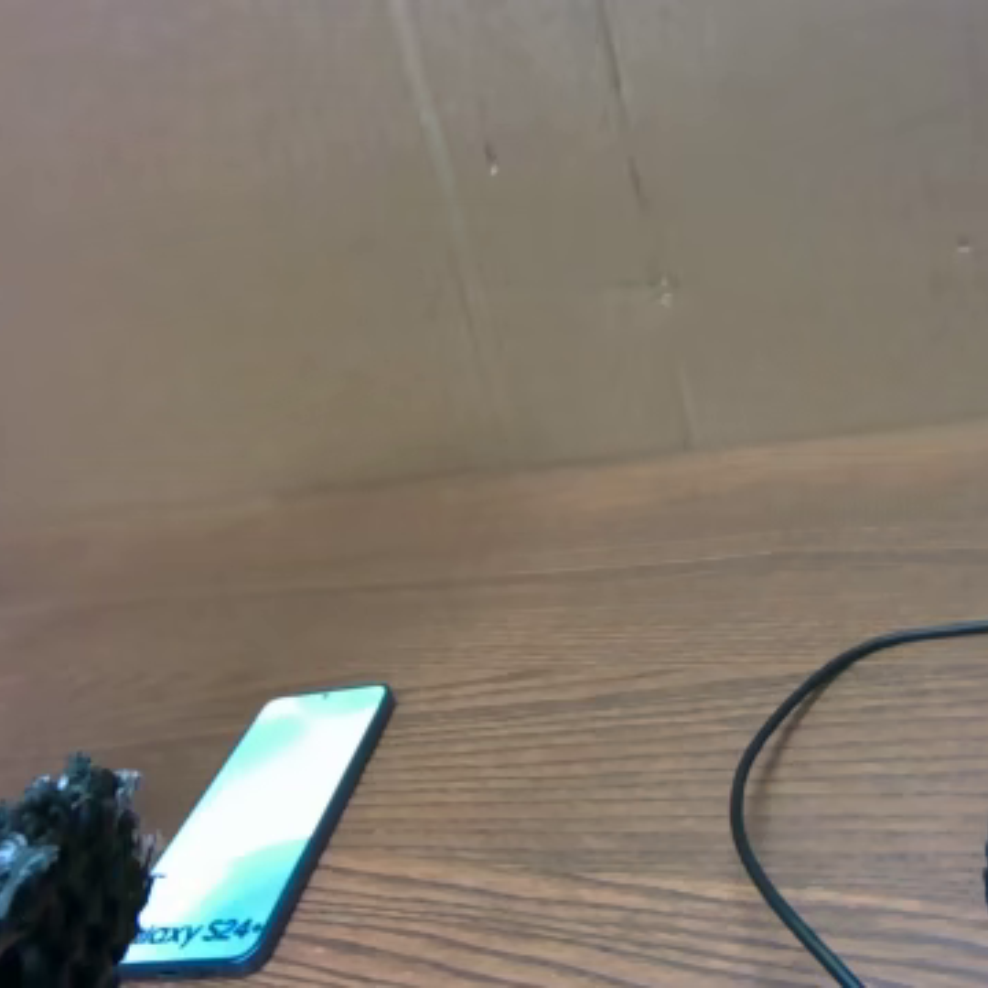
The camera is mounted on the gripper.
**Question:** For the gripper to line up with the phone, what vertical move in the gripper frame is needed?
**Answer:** down by 8.9 in

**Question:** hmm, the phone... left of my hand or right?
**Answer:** left

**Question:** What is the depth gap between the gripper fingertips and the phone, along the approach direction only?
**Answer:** about 7.9 in

